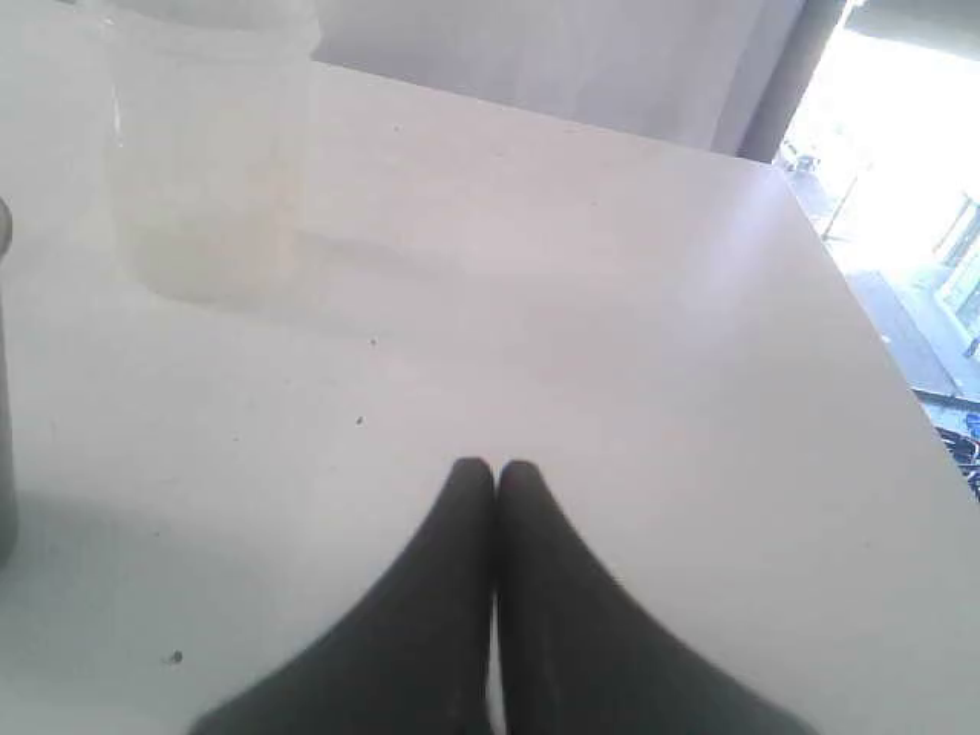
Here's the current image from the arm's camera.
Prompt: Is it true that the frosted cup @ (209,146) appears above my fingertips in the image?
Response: Yes

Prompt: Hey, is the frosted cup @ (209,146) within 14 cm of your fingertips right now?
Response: No

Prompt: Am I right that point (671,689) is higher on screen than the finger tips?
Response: No

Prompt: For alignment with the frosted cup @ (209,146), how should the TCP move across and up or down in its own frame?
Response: Left 11.9 cm, up 3.6 cm

